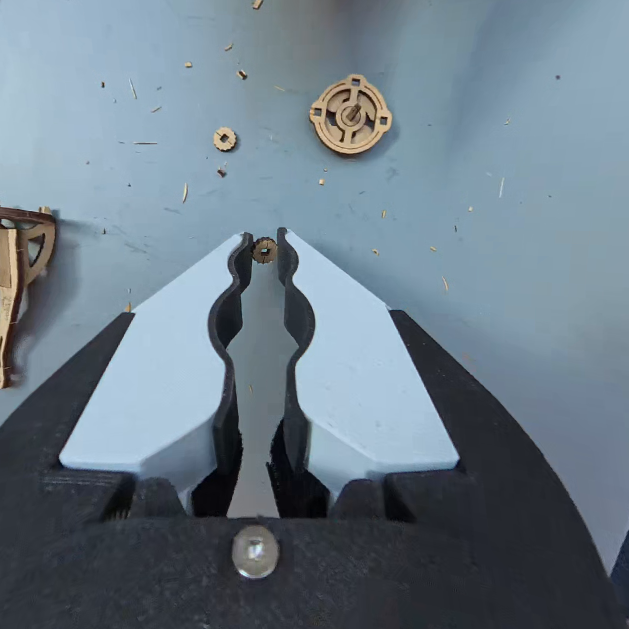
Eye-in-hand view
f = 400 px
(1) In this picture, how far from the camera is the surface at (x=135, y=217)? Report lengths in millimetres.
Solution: 157mm
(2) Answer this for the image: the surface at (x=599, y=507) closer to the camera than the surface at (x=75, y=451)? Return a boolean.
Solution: False
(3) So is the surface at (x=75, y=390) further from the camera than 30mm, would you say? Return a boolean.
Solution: True
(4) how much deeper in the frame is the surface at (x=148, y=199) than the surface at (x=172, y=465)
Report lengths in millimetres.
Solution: 88mm
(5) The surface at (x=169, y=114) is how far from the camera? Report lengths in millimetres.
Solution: 151mm
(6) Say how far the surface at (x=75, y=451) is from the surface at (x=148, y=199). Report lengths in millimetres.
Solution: 121mm
